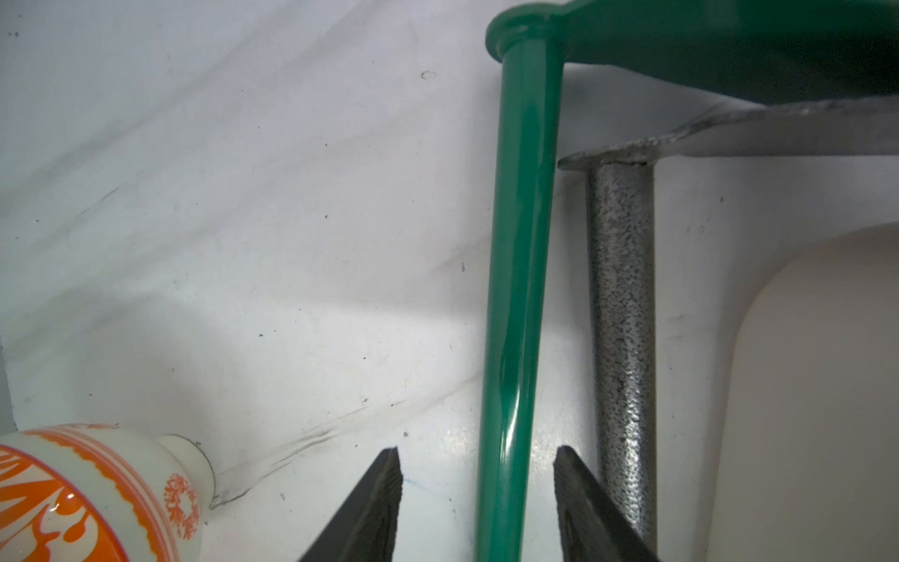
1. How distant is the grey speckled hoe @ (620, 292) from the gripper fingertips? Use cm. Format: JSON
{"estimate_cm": 7.4}
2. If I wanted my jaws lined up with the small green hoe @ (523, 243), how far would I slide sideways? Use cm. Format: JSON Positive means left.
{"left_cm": -2.2}
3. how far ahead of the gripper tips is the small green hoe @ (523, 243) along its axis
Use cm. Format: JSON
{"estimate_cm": 4.5}
